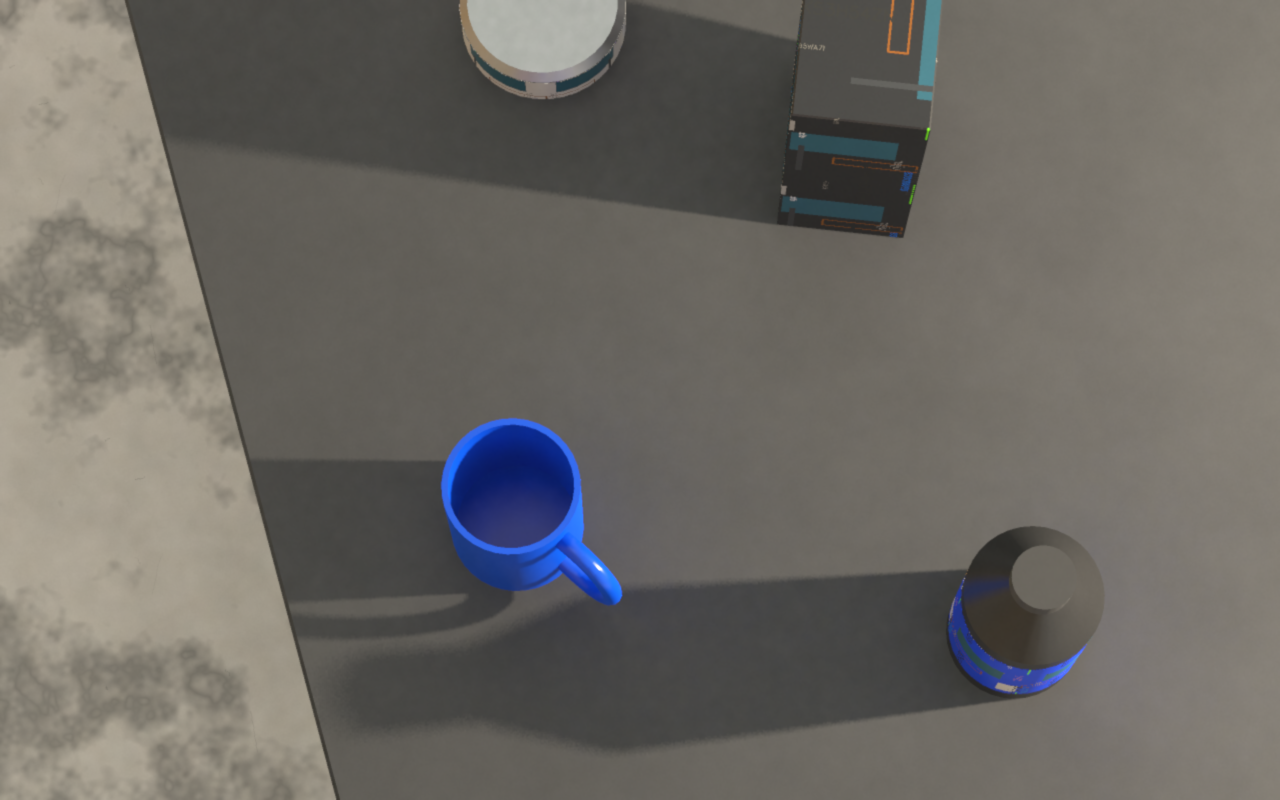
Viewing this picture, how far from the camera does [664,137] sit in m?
1.868

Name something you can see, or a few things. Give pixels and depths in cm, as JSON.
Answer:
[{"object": "bottle", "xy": [1024, 612], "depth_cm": 168.1}, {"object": "box", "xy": [859, 114], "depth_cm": 168.3}]

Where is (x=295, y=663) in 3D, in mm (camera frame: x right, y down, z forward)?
(-238, 182, 2506)

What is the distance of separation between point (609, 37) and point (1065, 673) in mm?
395

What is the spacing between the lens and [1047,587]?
1.665m

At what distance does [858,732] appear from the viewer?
1.794 metres

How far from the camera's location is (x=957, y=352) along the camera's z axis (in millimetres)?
1841

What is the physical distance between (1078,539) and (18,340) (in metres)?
1.000

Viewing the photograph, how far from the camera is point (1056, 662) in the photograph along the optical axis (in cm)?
170.4

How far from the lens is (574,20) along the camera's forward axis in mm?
1846

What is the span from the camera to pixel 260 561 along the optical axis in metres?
2.523

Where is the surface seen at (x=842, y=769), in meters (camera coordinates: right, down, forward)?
(0.100, 0.183, 1.790)

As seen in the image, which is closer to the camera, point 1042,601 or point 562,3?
point 1042,601

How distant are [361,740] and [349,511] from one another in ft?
0.381

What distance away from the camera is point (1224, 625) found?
1807 mm

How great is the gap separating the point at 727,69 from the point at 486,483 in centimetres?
25.2

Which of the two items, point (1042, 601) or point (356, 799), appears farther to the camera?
point (356, 799)
